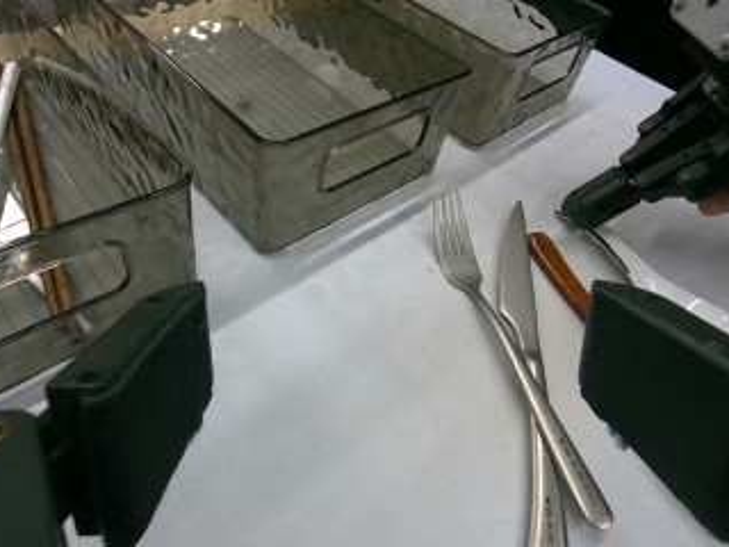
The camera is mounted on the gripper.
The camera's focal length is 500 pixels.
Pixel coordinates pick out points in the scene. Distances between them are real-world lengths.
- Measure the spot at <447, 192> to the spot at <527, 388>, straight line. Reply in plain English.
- The spot at <447, 192> and the spot at <527, 388> are 15.1 cm apart.
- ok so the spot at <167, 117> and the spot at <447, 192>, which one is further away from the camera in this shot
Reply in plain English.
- Ranking the spot at <167, 117> and the spot at <447, 192> by depth, the farther comes out as the spot at <447, 192>.
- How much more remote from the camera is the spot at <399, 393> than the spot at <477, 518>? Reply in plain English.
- Along the depth axis, the spot at <399, 393> lies beyond the spot at <477, 518> by 3.1 cm.
